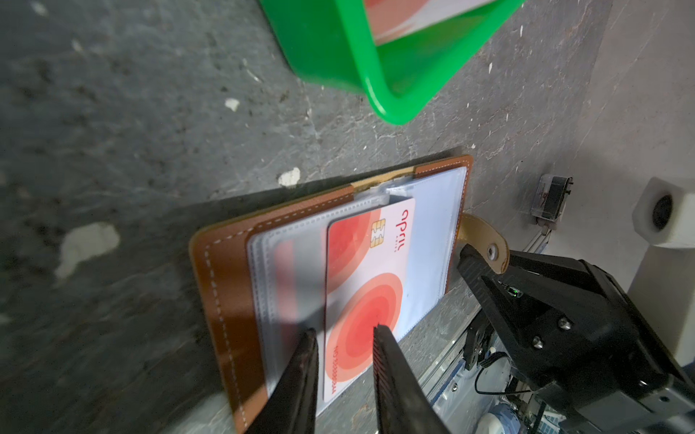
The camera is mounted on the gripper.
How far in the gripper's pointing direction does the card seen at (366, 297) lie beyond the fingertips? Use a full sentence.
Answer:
The card seen at (366, 297) lies ahead of the gripper tips, along the gripper axis, by 2.2 cm.
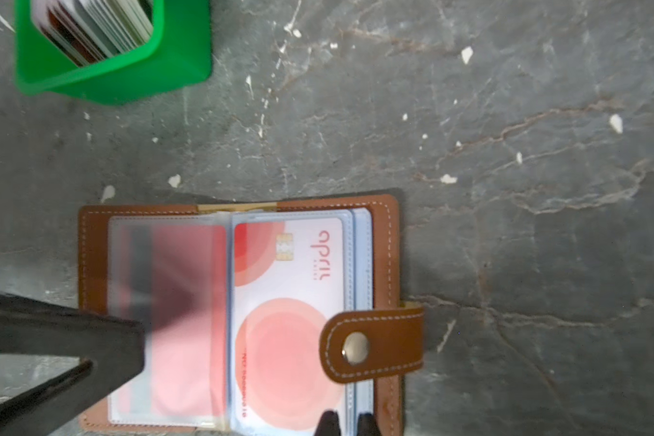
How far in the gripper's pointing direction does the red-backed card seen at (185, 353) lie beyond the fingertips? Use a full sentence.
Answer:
The red-backed card seen at (185, 353) lies ahead of the gripper tips, along the gripper axis, by 5.6 cm.
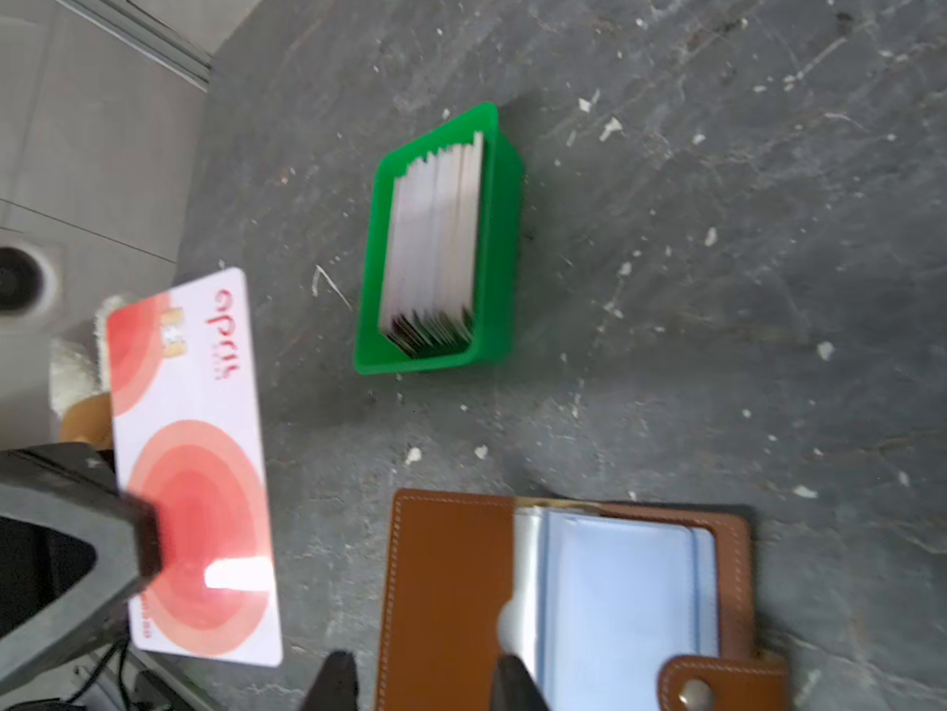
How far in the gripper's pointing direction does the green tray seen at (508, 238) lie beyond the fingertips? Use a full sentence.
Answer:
The green tray seen at (508, 238) lies ahead of the gripper tips, along the gripper axis, by 22.1 cm.
